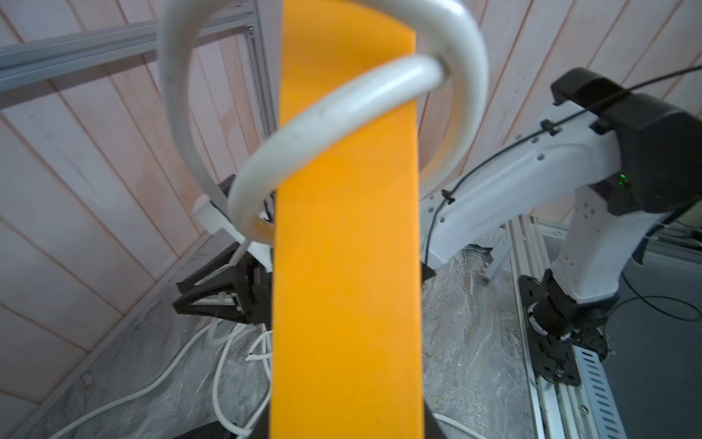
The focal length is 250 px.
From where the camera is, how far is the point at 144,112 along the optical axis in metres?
0.44

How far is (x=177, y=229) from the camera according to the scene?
54.5 centimetres

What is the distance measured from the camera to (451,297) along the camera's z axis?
510 mm

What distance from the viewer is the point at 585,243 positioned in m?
0.31

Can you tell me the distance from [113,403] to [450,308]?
0.58m

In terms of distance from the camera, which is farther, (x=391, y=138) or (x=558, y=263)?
(x=558, y=263)

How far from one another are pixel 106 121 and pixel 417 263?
1.762ft

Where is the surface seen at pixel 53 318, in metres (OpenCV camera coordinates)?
(-0.438, 0.132, 0.368)

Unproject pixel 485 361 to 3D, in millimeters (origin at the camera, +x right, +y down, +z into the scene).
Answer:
(246, 224, 430)

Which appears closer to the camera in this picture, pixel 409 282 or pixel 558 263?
pixel 409 282

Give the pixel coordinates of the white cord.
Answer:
(333, 114)

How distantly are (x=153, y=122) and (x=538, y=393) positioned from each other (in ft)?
2.64

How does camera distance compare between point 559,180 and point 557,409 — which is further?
point 557,409

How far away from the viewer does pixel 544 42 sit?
46.9 cm

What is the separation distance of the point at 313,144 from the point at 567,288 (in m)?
0.48

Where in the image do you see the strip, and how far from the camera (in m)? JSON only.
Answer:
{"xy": [346, 266], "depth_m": 0.057}

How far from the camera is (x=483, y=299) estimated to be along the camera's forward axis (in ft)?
1.67

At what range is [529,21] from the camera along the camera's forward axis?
0.46m

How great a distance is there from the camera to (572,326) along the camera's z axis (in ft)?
1.35
